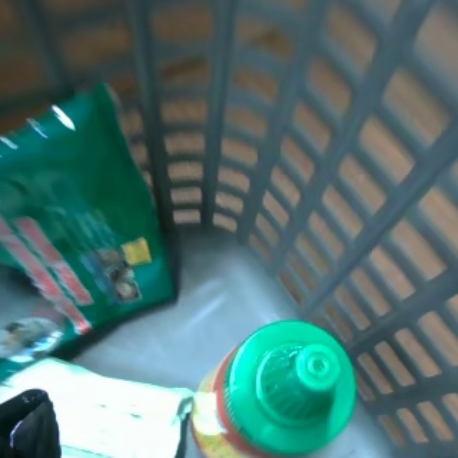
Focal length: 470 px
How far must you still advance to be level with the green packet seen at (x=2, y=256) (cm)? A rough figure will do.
It's 11 cm.
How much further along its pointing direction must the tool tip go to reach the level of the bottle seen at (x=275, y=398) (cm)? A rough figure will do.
Roughly 3 cm ahead of the tips.
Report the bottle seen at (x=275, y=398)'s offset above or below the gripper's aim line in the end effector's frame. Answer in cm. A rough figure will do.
It's 2 cm down.
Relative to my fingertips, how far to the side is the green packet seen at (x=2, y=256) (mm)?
From here, 120 mm left.
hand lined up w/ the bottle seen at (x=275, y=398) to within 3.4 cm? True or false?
true
